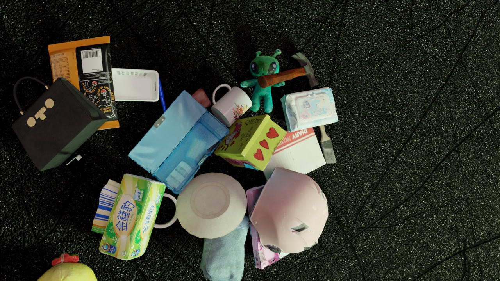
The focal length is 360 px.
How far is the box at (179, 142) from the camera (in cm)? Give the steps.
Endpoints: (207, 111), (152, 176)
Physical size ≈ 22.9 cm
Apparent size = √((207 - 152)² + (176 - 111)²) = 85 px
Distance from the camera = focal length · physical size / apparent size = 360 · 22.9 / 85 = 97.0 cm
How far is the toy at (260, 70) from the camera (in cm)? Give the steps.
Endpoints: (278, 49), (267, 113)
Physical size ≈ 19.1 cm
Apparent size = √((278 - 267)² + (113 - 49)²) = 65 px
Distance from the camera = focal length · physical size / apparent size = 360 · 19.1 / 65 = 105.8 cm
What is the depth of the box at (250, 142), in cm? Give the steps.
Endpoints: (266, 114), (234, 166)
Physical size ≈ 16.1 cm
Apparent size = √((266 - 234)² + (166 - 114)²) = 61 px
Distance from the camera = focal length · physical size / apparent size = 360 · 16.1 / 61 = 95.0 cm
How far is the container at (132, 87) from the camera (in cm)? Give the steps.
Endpoints: (113, 86), (159, 86)
Physical size ≈ 11.9 cm
Apparent size = 159 - 113 = 46 px
Distance from the camera = focal length · physical size / apparent size = 360 · 11.9 / 46 = 93.1 cm
